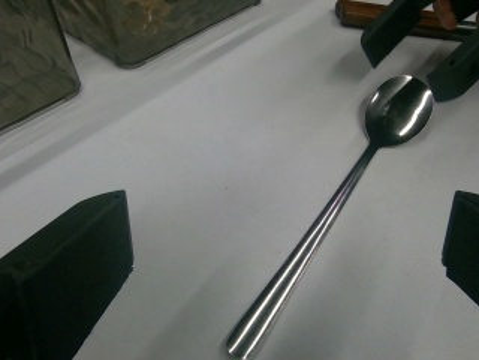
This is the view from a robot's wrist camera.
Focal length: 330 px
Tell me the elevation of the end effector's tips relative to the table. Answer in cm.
Approx. 3.9 cm

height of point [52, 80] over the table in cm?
Approx. 1.5 cm

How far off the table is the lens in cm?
Approx. 13.2 cm

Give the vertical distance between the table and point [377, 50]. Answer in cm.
Approx. 2.7 cm

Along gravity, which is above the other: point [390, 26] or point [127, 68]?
Point [390, 26]

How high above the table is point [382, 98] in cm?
Approx. 1.6 cm

